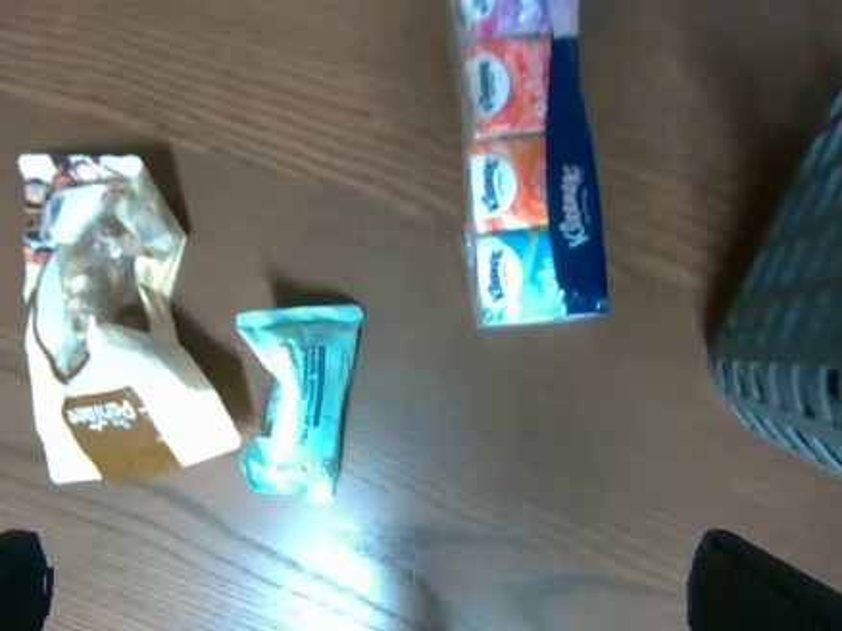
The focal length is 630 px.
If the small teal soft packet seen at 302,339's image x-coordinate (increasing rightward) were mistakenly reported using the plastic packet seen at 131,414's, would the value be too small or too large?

Too small

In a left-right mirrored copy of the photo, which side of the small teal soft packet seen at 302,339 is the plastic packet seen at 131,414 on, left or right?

Right

